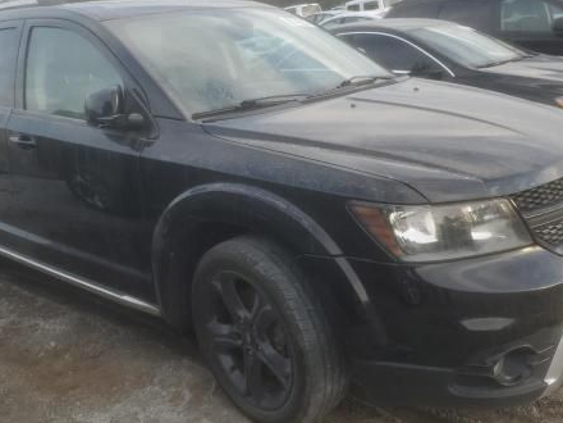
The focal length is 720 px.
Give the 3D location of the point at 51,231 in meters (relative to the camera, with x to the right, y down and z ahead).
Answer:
(-1.23, 0.11, 3.84)

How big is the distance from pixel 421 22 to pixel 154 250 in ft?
15.8

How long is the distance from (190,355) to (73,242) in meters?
0.83

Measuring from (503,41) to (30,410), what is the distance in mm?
6128

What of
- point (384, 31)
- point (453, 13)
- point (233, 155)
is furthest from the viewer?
point (453, 13)

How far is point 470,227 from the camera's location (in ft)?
7.98

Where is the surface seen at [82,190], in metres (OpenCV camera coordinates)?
(-0.97, -0.10, 3.49)

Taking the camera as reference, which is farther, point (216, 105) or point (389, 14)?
point (389, 14)

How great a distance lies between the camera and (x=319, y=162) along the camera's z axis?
261 cm

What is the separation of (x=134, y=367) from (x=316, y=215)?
1.58 meters

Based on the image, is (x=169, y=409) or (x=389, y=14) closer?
(x=169, y=409)

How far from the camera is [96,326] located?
4147 mm

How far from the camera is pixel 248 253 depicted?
2.75m

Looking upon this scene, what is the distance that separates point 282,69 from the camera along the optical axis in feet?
11.9

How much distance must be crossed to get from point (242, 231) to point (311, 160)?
0.47 m

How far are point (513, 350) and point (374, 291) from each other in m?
0.50

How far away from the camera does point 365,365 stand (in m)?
2.59

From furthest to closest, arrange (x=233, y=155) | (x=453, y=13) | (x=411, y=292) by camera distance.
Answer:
(x=453, y=13), (x=233, y=155), (x=411, y=292)

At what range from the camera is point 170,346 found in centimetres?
382

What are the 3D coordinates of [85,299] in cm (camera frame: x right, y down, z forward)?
(-124, 55, 456)

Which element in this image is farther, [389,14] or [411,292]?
[389,14]

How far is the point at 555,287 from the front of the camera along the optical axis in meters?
2.42

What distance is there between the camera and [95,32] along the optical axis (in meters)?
3.44
